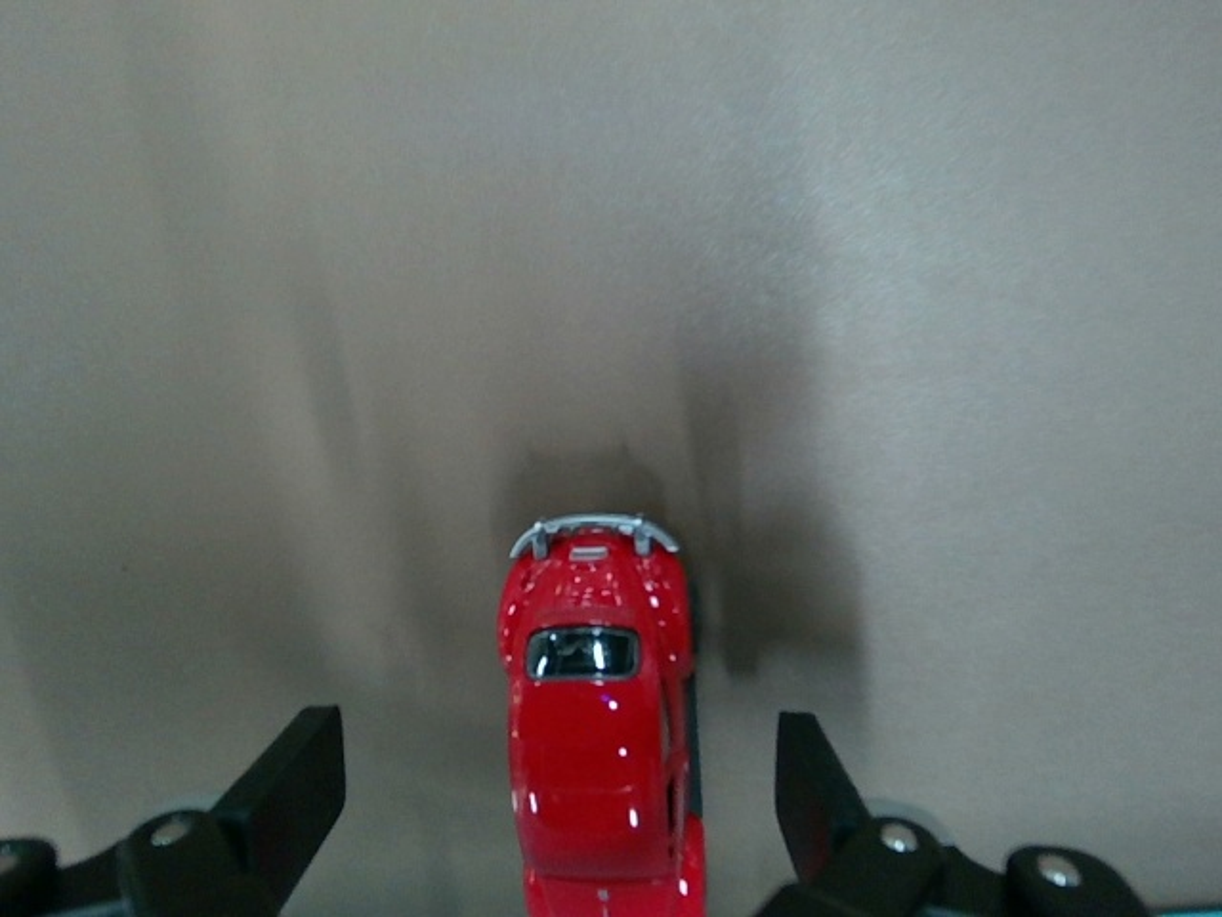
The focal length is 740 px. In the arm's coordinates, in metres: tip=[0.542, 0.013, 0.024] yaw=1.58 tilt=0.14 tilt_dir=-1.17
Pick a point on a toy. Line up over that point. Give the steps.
Toy: pixel (596, 612)
Where the gripper would land: (567, 730)
Error right in the image ≈ 0.008 m
Error up in the image ≈ 0.030 m
Image right, in the arm's axes = (cos(yaw), sin(yaw)) = (cos(1.58), sin(1.58)) = (-0.009, 1.000)
Image up, in the arm's axes = (-sin(yaw), cos(yaw)) = (-1.000, -0.009)
Move = error right · image right + error up · image up = 0.008 · (-0.009, 1.000) + 0.030 · (-1.000, -0.009) = (-0.030, 0.008) m
Target = tip + move = (0.542, 0.013) + (-0.030, 0.008) = (0.512, 0.021) m
Length of the move = √((-0.030)² + 0.008²) = 0.031 m
Lined up already (within 0.02 m)? 0.031 ≥ 0.02, so no
